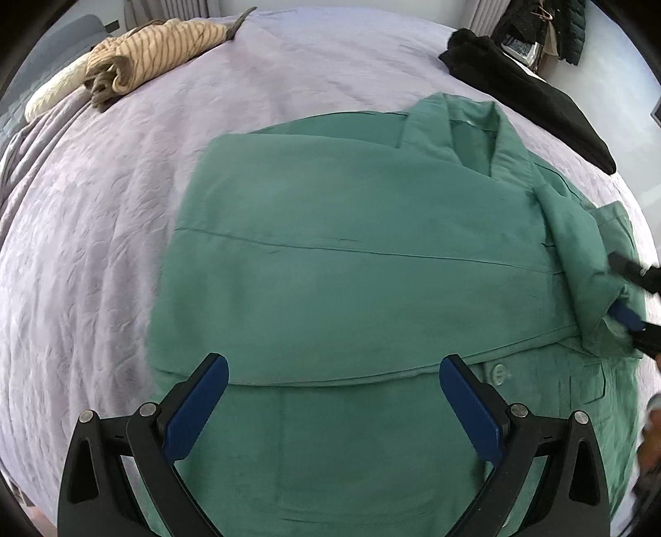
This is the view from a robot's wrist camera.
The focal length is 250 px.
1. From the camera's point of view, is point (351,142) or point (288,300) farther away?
Point (351,142)
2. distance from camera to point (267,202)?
20.0 cm
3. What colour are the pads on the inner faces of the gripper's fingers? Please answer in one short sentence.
The pads are dark blue.
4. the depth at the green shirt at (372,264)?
18.5 cm
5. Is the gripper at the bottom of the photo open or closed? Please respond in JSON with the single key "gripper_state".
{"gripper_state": "open"}
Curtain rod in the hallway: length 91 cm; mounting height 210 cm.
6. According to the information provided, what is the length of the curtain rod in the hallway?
91 cm
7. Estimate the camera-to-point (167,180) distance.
22.1 cm
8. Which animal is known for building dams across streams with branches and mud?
The beaver
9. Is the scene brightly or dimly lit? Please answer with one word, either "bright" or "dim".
Bright
